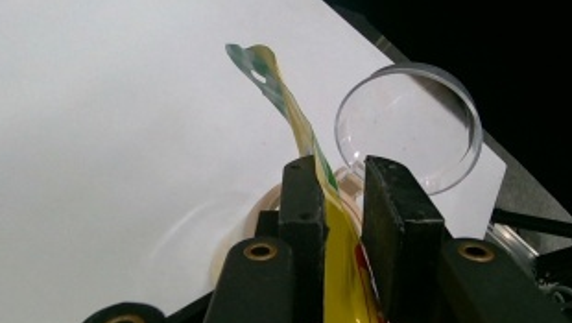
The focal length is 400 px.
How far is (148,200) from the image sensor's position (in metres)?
0.297

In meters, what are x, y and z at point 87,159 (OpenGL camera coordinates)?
(-0.142, 0.001, -0.294)

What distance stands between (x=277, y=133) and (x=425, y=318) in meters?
0.298

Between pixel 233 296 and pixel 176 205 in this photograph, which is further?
pixel 176 205

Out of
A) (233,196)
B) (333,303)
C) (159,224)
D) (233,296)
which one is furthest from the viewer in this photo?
(233,196)

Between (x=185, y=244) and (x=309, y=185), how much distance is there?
0.219 meters

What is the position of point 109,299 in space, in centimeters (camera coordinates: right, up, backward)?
(-11.4, -9.0, -25.8)

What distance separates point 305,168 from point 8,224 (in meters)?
0.233

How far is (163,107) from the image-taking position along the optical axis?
33.7 centimetres

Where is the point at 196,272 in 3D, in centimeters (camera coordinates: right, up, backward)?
(-6.4, -8.0, -28.7)

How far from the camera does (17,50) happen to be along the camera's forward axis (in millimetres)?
310

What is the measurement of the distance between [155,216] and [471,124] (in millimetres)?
219

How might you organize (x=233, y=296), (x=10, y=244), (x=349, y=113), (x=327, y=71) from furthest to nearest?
(x=327, y=71)
(x=10, y=244)
(x=349, y=113)
(x=233, y=296)

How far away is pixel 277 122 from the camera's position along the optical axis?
1.235ft

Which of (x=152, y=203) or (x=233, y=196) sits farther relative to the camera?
(x=233, y=196)

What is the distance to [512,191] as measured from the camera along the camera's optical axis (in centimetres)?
148.2

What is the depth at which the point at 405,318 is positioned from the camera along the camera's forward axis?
0.082 m

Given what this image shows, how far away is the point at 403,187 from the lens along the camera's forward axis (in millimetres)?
91

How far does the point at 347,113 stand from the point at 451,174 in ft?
0.220

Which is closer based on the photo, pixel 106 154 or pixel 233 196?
pixel 106 154

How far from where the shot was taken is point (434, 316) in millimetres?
76

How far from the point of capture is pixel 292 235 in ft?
0.263

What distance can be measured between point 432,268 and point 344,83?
375mm
